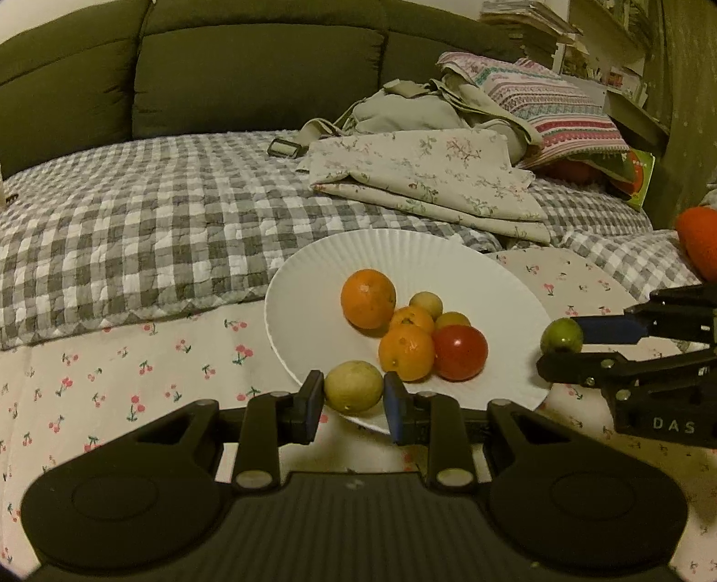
Q: How far would I have to move to get from the surface at [497, 152] to the surface at [284, 275] in a straight line?
A: Around 15.7 in.
Q: distance from camera to the surface at [566, 155]?
A: Around 18.7 in.
Q: does the camera sit more than 10 in from the surface at [226, 106]
A: Yes.
Q: What's the range from the camera to the surface at [497, 152]?
A: Around 18.2 in.
Q: How far is the surface at [284, 275] from me, looking through this camera?
A: Around 9.6 in.
Q: Distance of the surface at [489, 226] from the lens?
A: Around 14.3 in.
Q: dist the surface at [487, 301] to the surface at [489, 226]?
A: Around 5.0 in.
Q: Can you estimate how far the surface at [566, 155] is from the surface at [598, 108]?
A: Around 8.4 in.
